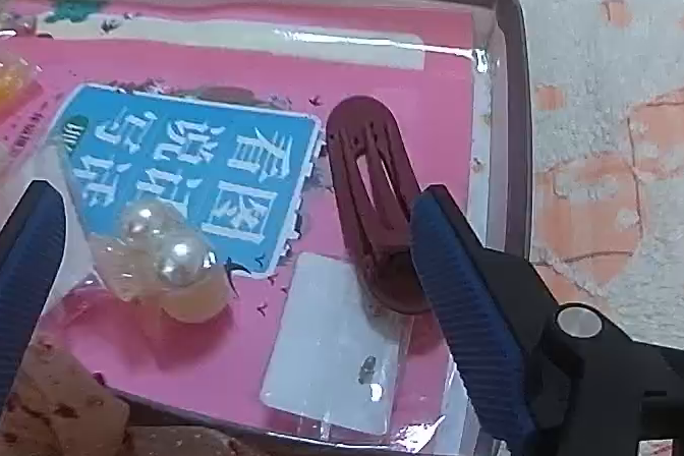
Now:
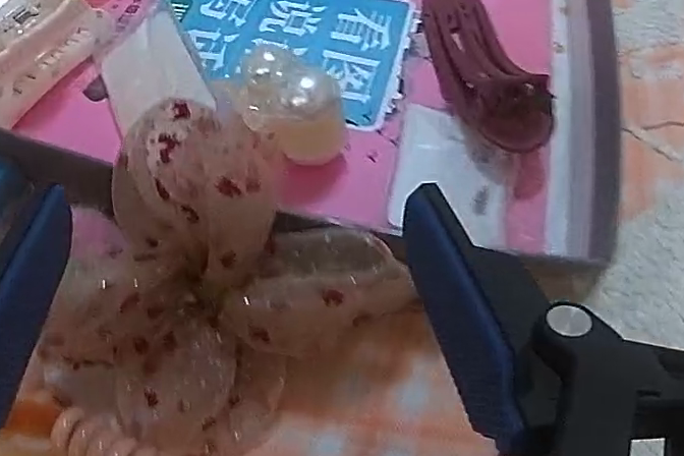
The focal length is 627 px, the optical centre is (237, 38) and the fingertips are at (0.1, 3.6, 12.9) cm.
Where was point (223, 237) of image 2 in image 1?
[74, 444]
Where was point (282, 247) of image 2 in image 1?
[139, 446]
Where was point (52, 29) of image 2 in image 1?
out of view
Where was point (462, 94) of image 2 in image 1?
[360, 238]
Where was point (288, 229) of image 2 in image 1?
[148, 424]
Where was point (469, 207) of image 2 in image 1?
[356, 376]
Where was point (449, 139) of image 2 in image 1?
[342, 294]
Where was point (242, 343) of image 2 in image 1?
out of view
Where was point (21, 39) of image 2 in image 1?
out of view
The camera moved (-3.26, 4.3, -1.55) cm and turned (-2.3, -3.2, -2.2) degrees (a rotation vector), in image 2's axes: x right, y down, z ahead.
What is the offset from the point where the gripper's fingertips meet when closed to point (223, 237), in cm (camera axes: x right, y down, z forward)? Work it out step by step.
In image 1: (74, 444)
Lens distortion: too large to triangulate
Estimated depth: about 14.5 cm
Right of the camera: about -0.3 cm
Down from the camera: about 4.8 cm
From the fingertips = (right, down, depth) - fingertips = (-0.3, 4.8, 14.5) - (0.1, 3.6, 12.9) = (-0.4, 1.2, 1.6) cm
Is that point where the fingertips would close? maybe
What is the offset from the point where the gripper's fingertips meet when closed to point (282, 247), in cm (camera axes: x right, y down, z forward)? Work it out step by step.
In image 1: (139, 446)
Lens distortion: too large to triangulate
Estimated depth: about 15.3 cm
Right of the camera: about 1.2 cm
Down from the camera: about 5.3 cm
From the fingertips = (right, down, depth) - fingertips = (1.2, 5.3, 15.3) - (0.1, 3.6, 12.9) = (1.1, 1.7, 2.4) cm
Is that point where the fingertips would close? no
